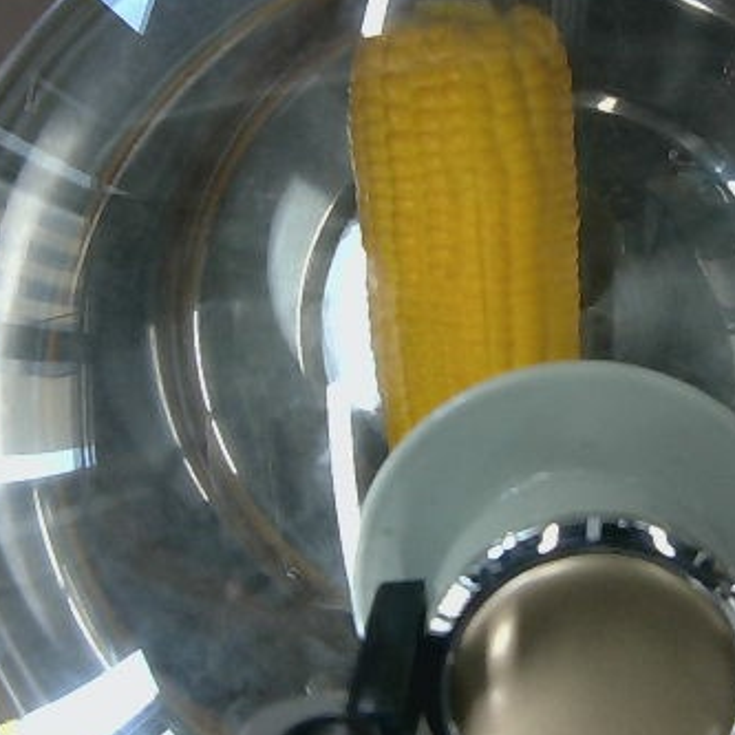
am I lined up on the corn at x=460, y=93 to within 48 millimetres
no

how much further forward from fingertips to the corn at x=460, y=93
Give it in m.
Still 0.058 metres.

